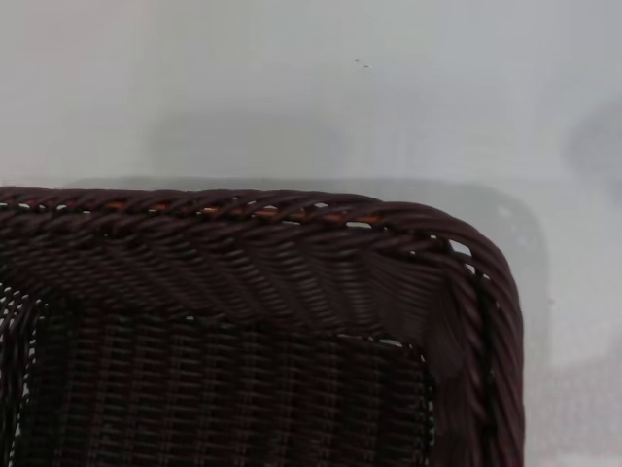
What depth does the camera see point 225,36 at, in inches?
The distance from the camera to point 225,36 is 15.7 inches.
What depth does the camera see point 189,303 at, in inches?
The distance from the camera to point 189,303 is 13.9 inches.
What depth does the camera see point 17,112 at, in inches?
The distance from the camera to point 17,112 is 17.3 inches.
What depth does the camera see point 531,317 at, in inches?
The distance from the camera to point 531,317 is 13.5 inches.
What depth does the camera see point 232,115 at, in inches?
The distance from the camera to point 232,115 is 15.2 inches.
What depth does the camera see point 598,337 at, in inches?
The distance from the camera to point 598,337 is 13.3 inches.
